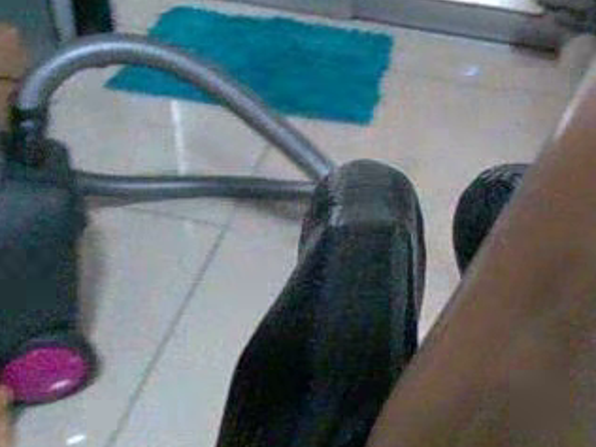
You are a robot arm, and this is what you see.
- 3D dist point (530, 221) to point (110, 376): 95 centimetres
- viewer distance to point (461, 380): 7 centimetres
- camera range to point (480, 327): 7 centimetres
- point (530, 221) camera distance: 7 centimetres
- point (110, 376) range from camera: 97 centimetres
